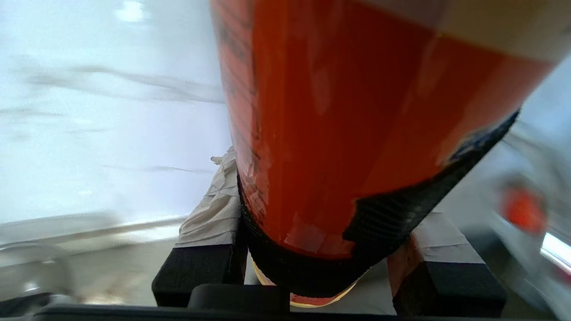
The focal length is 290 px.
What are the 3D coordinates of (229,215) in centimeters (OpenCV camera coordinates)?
(-1.9, 1.7, 9.6)

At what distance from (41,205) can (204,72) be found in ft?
1.01

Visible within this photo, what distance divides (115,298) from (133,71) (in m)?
0.34

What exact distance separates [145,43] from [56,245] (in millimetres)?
376

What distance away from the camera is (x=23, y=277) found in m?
0.42

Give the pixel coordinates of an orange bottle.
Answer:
(357, 133)

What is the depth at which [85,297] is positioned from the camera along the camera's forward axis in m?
0.43

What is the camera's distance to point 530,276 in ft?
1.82

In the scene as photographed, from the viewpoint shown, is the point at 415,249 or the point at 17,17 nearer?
the point at 415,249

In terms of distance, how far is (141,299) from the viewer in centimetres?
44.3

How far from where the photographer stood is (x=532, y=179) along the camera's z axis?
2.112 feet

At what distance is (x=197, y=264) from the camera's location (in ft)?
0.26

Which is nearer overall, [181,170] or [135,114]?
[135,114]

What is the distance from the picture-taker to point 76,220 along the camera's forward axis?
1.438ft

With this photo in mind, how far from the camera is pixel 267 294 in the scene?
67 mm

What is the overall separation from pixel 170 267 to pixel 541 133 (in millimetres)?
726

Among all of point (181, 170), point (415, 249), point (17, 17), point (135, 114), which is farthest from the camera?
point (181, 170)

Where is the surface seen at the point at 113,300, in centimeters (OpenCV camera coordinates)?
(-25.6, 20.3, 42.7)
